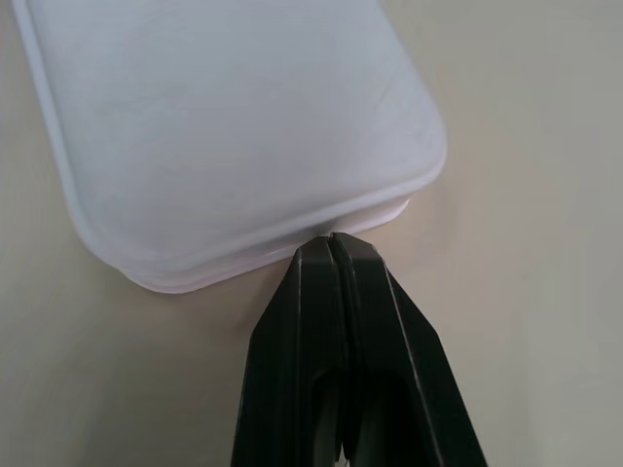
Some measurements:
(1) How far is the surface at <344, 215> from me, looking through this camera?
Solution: 8.7 cm
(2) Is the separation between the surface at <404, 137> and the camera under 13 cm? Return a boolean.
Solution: True
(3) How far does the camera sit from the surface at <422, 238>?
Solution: 10.3 cm
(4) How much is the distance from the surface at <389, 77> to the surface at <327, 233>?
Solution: 4.6 cm
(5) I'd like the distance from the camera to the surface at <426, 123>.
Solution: 9.7 cm
